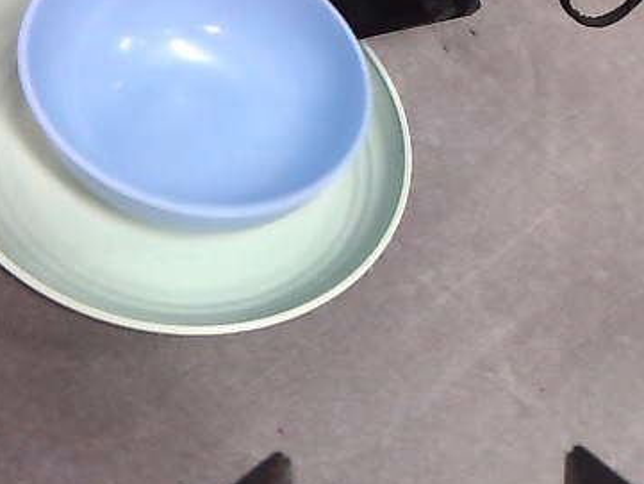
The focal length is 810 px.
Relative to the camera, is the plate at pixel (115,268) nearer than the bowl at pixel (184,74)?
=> yep
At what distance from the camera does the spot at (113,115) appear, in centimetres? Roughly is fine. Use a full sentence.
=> Along the camera's viewing axis, the spot at (113,115) is 38 cm out.
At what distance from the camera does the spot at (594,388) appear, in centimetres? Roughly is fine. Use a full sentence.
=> From the lens, the spot at (594,388) is about 38 cm away.
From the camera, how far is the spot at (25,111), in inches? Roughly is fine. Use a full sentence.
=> The z-distance from the camera to the spot at (25,111) is 15 in.
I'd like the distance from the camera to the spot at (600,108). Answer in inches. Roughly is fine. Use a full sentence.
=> From where the picture was taken, the spot at (600,108) is about 19 in away.
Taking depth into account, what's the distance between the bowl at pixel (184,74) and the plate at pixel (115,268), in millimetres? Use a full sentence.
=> As the crow flies, the bowl at pixel (184,74) to the plate at pixel (115,268) is 107 mm.
